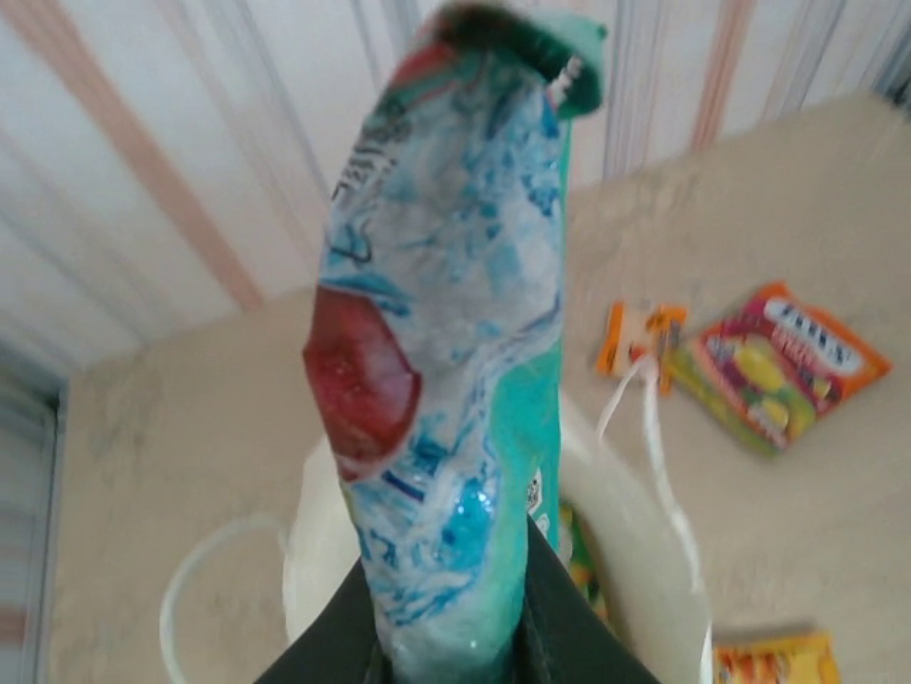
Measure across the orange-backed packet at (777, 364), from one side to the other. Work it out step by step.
Real size: about 13.0 cm
Opposite edges: (736, 308), (817, 419)
Apparent size = sqrt((817 - 736)^2 + (419 - 308)^2) = 137 px
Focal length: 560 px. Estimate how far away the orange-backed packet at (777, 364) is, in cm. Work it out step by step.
Depth = focal length * real size / apparent size = 560 * 13.0 / 137 = 53.1 cm
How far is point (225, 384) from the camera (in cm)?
64.2
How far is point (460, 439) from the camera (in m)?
0.058
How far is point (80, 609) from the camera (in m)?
0.528
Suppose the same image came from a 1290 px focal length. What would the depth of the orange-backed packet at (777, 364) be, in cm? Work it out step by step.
Depth = focal length * real size / apparent size = 1290 * 13.0 / 137 = 122.4 cm
